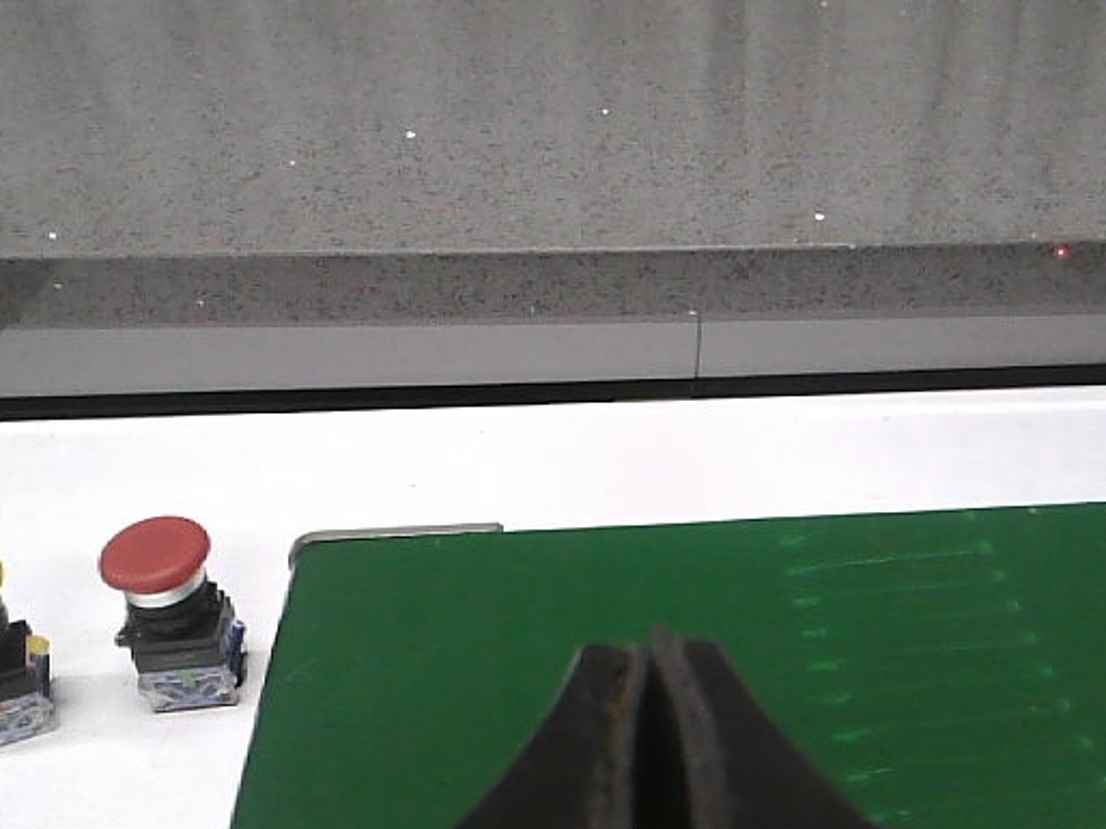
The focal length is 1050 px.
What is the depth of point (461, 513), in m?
0.519
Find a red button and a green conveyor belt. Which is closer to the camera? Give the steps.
Red button: at (153, 554), depth ≈ 38.8 cm
Green conveyor belt: at (1048, 677), depth ≈ 35.1 cm
Compare the depths: 35.1 < 38.8
Answer: green conveyor belt
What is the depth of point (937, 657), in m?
0.357
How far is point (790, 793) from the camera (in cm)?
8.2
